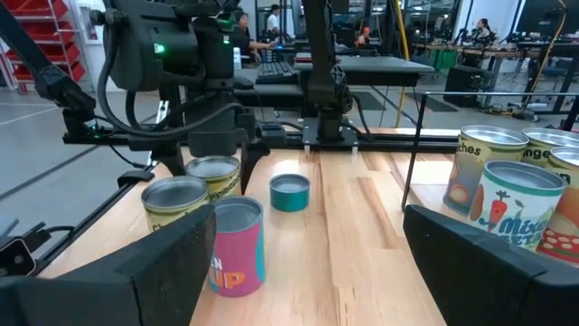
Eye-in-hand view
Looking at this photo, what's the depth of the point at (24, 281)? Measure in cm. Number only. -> 3.7
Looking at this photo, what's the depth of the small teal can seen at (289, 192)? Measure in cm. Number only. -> 43.7
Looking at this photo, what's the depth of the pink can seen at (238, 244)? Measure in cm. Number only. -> 27.4
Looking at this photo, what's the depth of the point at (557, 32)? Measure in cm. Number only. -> 334.5
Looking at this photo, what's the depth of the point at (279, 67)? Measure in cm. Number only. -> 127.7
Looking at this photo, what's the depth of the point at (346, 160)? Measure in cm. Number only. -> 61.8
